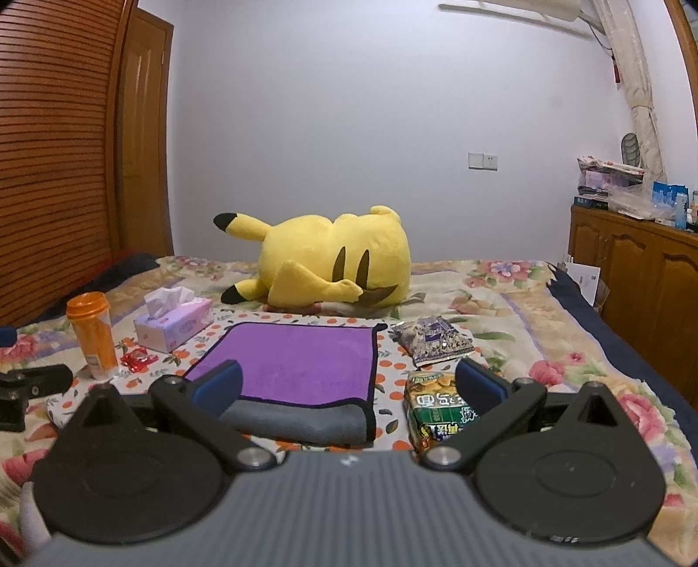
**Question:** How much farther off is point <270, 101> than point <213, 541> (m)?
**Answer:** 1.62 m

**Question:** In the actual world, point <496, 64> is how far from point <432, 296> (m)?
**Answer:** 1.57 m

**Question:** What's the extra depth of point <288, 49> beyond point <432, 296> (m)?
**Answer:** 0.70 m

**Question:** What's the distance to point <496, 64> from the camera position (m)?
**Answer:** 1.41 m

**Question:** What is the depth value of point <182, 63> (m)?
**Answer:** 1.61 m

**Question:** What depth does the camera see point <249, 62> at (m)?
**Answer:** 1.58 m

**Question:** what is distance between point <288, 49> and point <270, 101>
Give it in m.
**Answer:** 0.36 m

